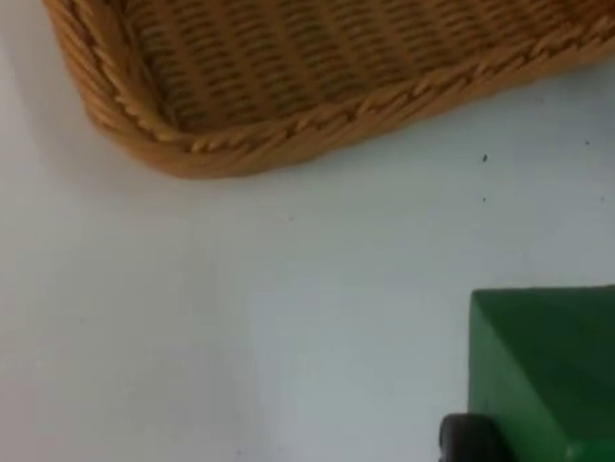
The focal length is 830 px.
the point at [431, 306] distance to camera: 13 in.
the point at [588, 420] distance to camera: 4 in.
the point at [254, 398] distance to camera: 12 in.
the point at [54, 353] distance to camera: 12 in.
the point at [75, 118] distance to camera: 14 in.
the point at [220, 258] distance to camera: 13 in.
